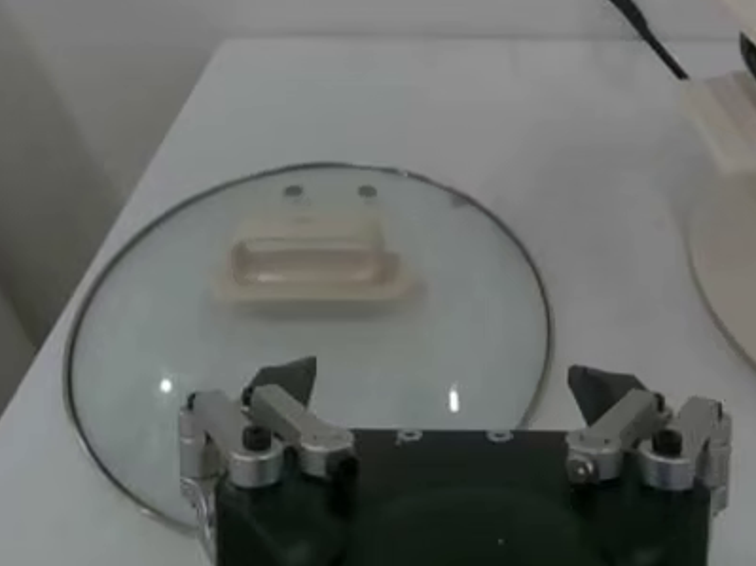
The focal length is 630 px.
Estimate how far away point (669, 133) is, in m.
0.515
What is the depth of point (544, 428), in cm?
31.9
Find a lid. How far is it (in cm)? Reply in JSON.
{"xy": [342, 264], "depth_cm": 34.8}
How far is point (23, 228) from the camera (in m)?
0.820
